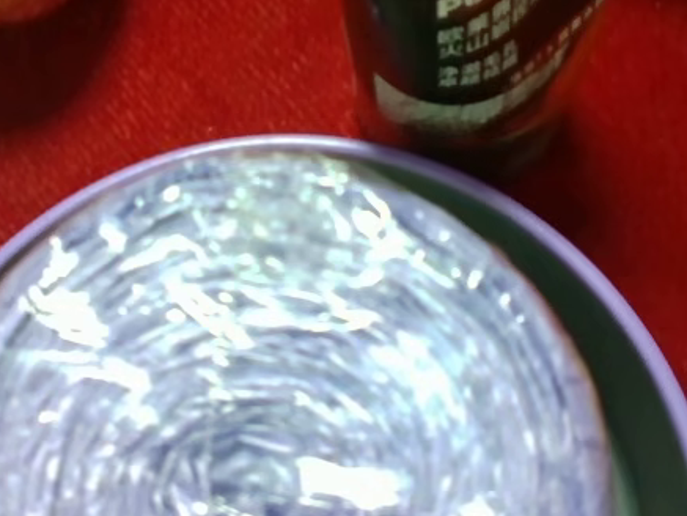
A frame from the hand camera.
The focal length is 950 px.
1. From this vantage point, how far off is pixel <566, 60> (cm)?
17.7 cm.
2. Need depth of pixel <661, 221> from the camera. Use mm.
211 mm.
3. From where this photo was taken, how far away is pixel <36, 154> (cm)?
22.1 cm.
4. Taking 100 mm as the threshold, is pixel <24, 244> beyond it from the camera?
Yes.
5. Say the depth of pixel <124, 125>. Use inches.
8.8 in.
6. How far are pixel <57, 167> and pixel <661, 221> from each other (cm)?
13.6 cm.
